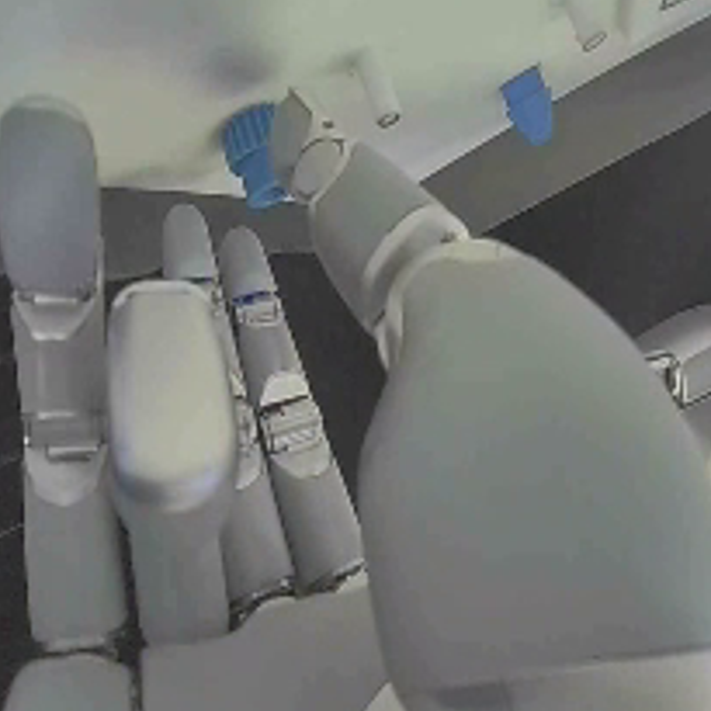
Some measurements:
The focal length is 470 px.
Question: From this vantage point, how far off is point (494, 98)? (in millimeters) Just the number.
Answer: 208

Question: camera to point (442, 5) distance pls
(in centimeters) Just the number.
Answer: 12.1

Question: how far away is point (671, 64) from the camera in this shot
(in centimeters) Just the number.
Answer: 24.3

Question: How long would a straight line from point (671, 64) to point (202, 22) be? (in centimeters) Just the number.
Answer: 30.2

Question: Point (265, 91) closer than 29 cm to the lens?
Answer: yes

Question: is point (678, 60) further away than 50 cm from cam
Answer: no

